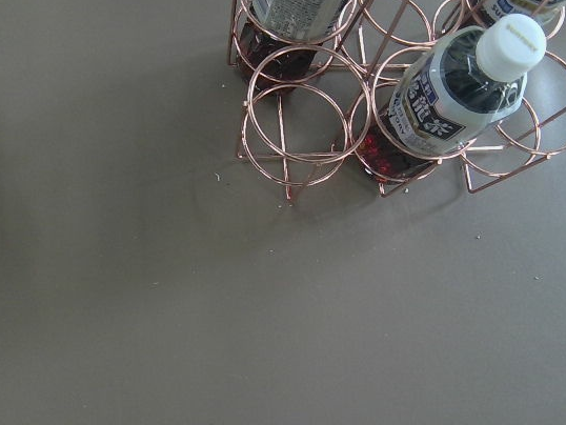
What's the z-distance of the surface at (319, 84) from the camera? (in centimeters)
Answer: 46.7 cm
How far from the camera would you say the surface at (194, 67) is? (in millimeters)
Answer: 450 mm
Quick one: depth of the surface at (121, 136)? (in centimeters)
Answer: 42.7 cm
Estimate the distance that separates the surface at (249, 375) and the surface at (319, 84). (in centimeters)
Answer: 27.1 cm
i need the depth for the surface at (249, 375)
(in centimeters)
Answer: 40.2 cm
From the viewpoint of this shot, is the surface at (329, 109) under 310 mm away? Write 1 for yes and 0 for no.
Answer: 0
